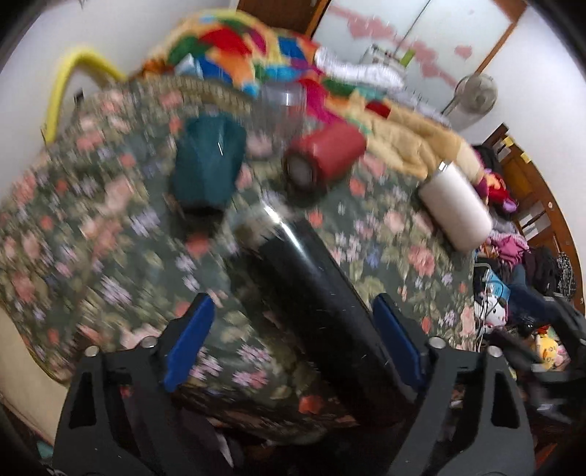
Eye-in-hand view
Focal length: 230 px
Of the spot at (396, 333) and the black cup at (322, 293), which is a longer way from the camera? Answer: That would be the black cup at (322, 293).
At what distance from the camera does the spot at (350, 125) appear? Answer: Approximately 25.2 centimetres.
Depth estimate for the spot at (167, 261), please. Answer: Roughly 17.4 centimetres from the viewpoint.
